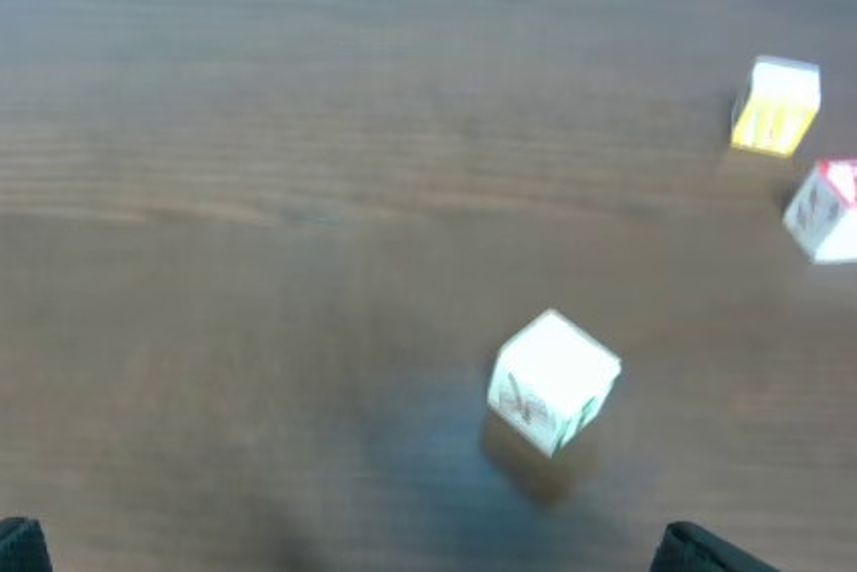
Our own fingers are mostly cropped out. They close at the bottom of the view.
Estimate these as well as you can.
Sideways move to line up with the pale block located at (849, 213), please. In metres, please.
0.207 meters right.
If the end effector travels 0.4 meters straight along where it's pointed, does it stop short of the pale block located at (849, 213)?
No.
